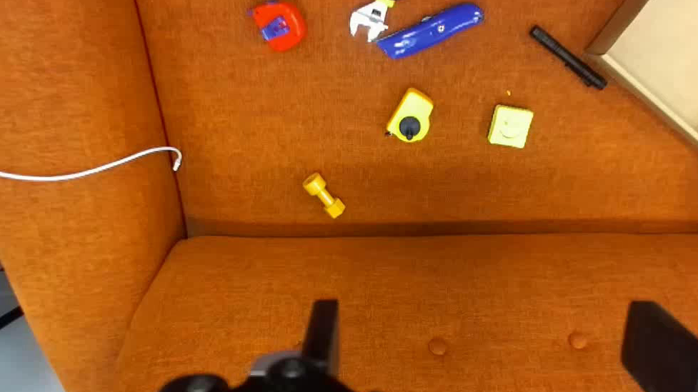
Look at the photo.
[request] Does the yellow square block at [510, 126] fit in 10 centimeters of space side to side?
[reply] yep
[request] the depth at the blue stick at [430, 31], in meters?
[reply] ~0.670 meters
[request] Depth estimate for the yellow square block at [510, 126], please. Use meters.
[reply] ~0.729 meters
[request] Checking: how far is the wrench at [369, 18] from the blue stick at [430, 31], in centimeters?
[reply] ~8.1 centimeters
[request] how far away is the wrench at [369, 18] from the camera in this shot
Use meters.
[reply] ~0.674 meters
